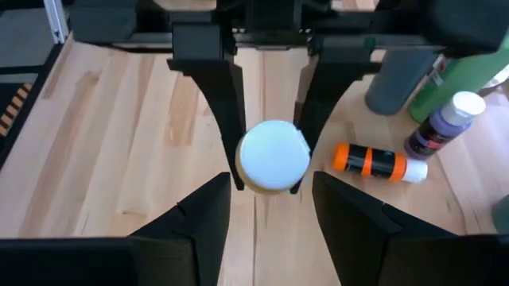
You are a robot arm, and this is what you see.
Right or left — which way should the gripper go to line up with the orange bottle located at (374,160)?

right

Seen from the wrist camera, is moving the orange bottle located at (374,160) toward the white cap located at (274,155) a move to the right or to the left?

left

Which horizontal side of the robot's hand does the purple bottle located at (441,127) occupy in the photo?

right

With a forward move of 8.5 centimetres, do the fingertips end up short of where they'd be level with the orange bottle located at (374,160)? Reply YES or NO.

YES

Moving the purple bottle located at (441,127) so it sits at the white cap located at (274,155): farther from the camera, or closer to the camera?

closer

